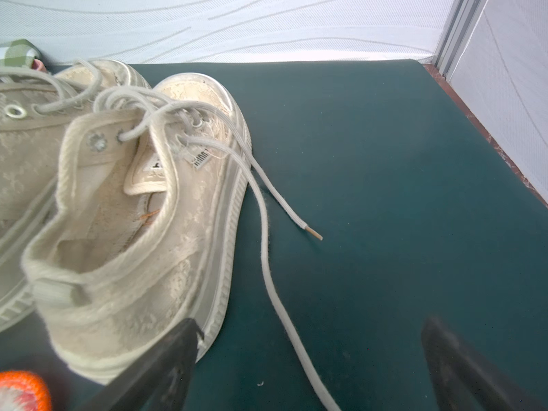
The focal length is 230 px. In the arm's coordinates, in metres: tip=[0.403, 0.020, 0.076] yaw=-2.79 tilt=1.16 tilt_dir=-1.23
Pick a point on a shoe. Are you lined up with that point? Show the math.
Shoe: pixel (127, 263)
Where the gripper would land if lowered vertically: (300, 359)
Offset right in the picture ~ -0.080 m
Offset up in the picture ~ 0.024 m
Picture right, in the arm's axes = (cos(yaw), sin(yaw)) = (cos(-2.79), sin(-2.79)) = (-0.939, -0.344)
Picture up, in the arm's axes = (-sin(yaw), cos(yaw)) = (0.344, -0.939)
Move = offset right * picture right + offset up * picture up = -0.080 * (-0.939, -0.344) + 0.024 * (0.344, -0.939) = (0.083, 0.005) m
New position = tip + move = (0.403, 0.020) + (0.083, 0.005) = (0.486, 0.025) m
Length of the move = sqrt(0.083**2 + 0.005**2) = 0.083 m
Lined up (within 0.02 m)? 0.083 >= 0.02, so no
